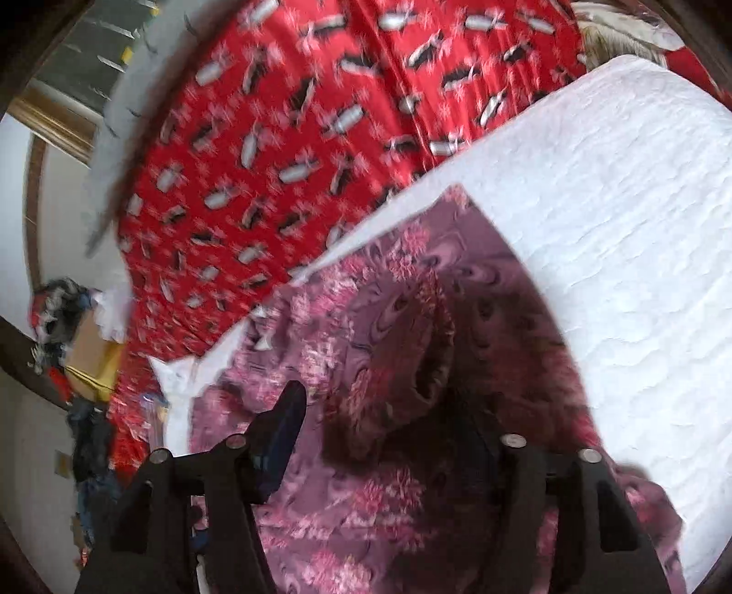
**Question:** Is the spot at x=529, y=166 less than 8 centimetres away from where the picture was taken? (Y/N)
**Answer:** N

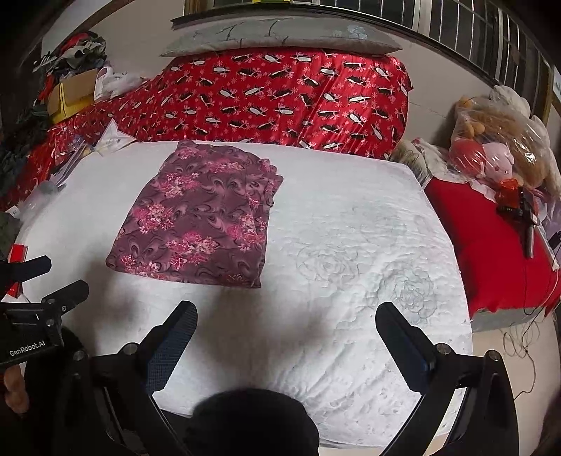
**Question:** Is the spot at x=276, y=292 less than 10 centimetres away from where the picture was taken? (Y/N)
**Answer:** N

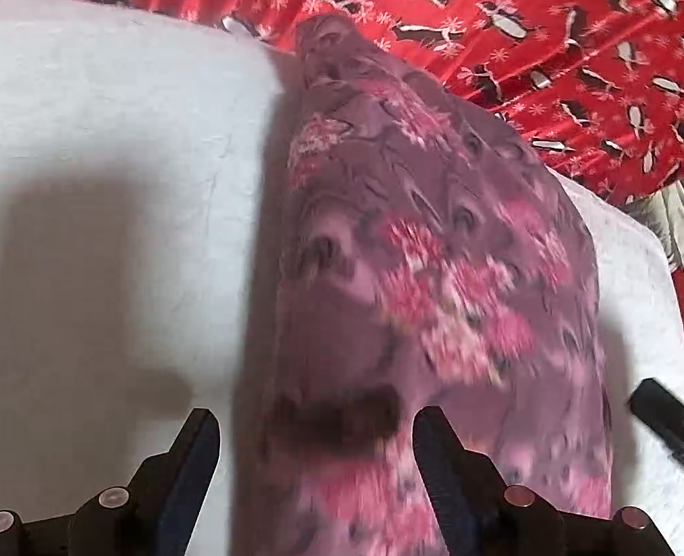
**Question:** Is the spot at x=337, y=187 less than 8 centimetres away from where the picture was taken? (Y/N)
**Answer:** N

